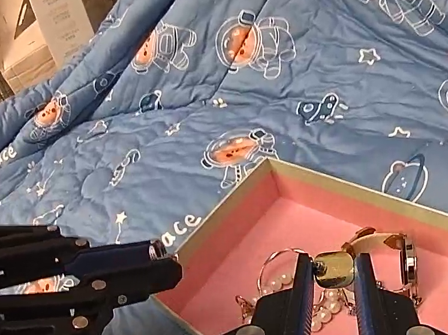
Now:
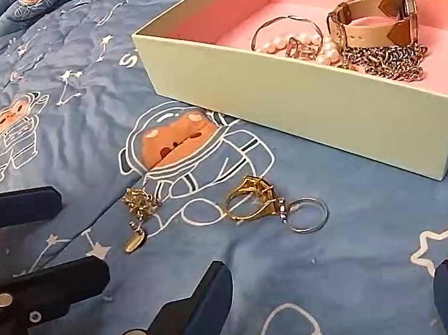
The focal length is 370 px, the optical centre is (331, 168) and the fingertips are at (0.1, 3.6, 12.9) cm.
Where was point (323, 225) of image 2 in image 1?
out of view
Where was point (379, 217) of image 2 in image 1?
out of view
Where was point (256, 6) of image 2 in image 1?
[267, 204]
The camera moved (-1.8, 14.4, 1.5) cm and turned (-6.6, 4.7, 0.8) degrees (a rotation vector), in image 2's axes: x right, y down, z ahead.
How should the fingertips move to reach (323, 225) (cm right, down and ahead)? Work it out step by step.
In image 1: out of view, so can't triangulate
Depth by eye ≈ 15.7 cm
Right of the camera = (x − centre x) × depth ÷ focal length = (323 − 331) × 15.7 ÷ 370 = -0.3 cm
Down from the camera = (y − centre y) × depth ÷ focal length = (225 − 168) × 15.7 ÷ 370 = 2.4 cm
Offset = (right, down, depth) − fingertips = (-0.3, 2.4, 15.7) − (0.1, 3.6, 12.9) = (-0.4, -1.2, 2.8) cm
Is that point where the fingertips would close? no
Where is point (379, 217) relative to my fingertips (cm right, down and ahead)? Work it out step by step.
In image 1: out of view, so can't triangulate
Depth by eye ≈ 15.7 cm
Right of the camera = (x − centre x) × depth ÷ focal length = (379 − 331) × 15.7 ÷ 370 = 2.0 cm
Down from the camera = (y − centre y) × depth ÷ focal length = (217 − 168) × 15.7 ÷ 370 = 2.1 cm
Offset = (right, down, depth) − fingertips = (2.0, 2.1, 15.7) − (0.1, 3.6, 12.9) = (1.9, -1.5, 2.8) cm
Is that point where the fingertips would close? no
